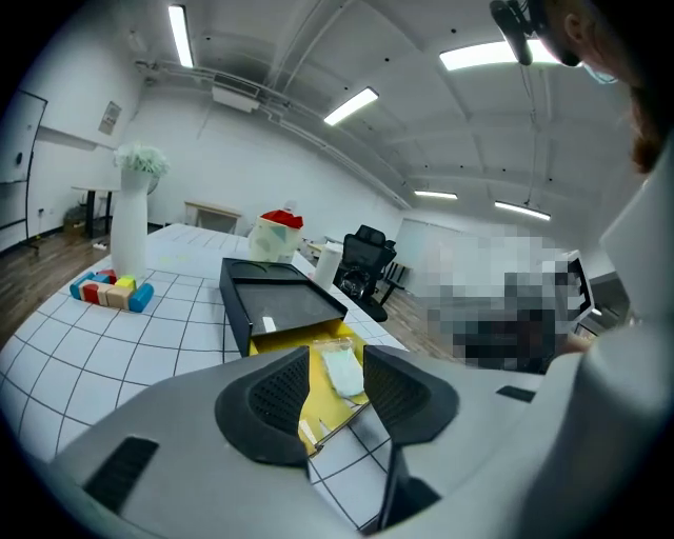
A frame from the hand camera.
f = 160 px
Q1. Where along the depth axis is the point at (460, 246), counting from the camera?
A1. 3952 millimetres, roughly.

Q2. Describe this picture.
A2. A gripper reaches over a white gridded table holding an open black box with a yellow interior, colorful blocks, and a vase of flowers, in a large white-walled room.

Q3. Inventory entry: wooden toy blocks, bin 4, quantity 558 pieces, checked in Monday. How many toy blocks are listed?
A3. The entry lists 558 pieces.

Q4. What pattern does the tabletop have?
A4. The white tabletop has a grid of dark lines, like square tiles.

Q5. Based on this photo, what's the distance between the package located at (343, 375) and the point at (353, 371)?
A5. roughly 22 millimetres

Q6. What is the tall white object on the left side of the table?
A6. A white vase holding pale flowers

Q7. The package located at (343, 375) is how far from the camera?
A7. It's roughly 234 millimetres from the lens.

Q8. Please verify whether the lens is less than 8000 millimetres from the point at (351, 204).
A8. yes

